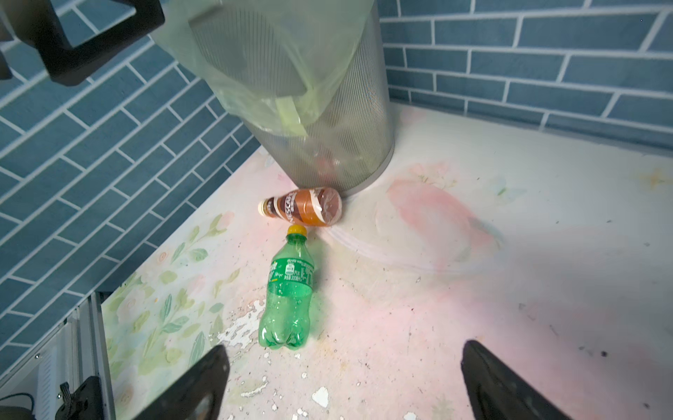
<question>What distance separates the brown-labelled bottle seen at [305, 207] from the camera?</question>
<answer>~36.3 cm</answer>
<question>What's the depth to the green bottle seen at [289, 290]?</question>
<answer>~30.3 cm</answer>
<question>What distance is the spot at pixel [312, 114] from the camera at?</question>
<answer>~27.3 cm</answer>
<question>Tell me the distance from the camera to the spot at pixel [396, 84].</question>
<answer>~52.4 cm</answer>
